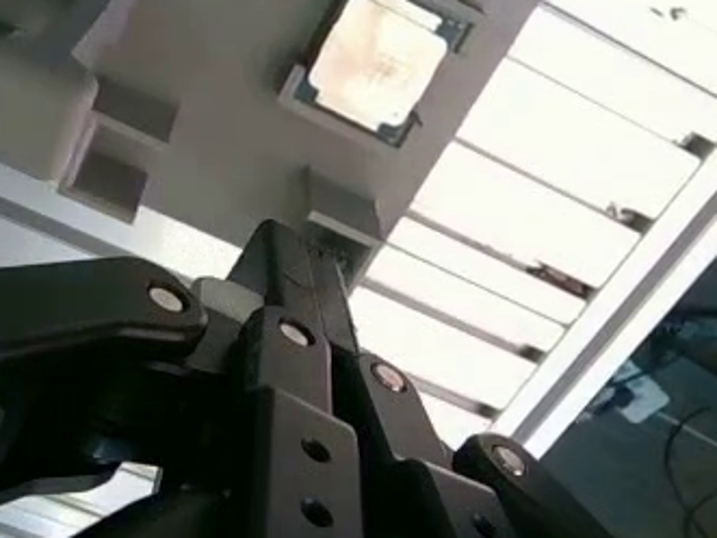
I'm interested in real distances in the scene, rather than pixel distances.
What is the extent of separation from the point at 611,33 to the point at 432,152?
83mm

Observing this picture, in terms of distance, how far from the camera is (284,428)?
0.301 feet

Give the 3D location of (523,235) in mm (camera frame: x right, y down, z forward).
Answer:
(73, -15, 402)

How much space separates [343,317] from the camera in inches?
5.55

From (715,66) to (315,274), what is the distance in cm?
28.0

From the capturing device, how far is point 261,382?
10.1 cm

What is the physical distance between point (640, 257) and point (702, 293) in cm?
105.0

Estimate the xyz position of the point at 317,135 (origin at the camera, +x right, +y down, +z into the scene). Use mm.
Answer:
(-18, -55, 362)

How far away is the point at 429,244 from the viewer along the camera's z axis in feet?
1.311

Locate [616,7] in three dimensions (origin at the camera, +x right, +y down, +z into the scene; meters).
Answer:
(0.099, -0.101, 0.357)

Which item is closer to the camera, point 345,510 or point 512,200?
point 345,510

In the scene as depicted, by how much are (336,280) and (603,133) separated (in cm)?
25.6

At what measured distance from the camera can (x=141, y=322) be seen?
101mm

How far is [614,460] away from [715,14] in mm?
1298

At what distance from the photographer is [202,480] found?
0.335 ft

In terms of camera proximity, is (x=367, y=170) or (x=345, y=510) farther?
(x=367, y=170)

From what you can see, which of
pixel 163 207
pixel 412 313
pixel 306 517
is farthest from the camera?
pixel 412 313

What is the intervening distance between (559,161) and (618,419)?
1.201m

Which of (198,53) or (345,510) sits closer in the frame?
(345,510)

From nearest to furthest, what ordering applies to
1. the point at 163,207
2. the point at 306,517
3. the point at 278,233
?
the point at 306,517 < the point at 278,233 < the point at 163,207

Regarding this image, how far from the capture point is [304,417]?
97 millimetres

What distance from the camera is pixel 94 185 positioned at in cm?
33.2

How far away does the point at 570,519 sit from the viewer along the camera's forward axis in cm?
11.3
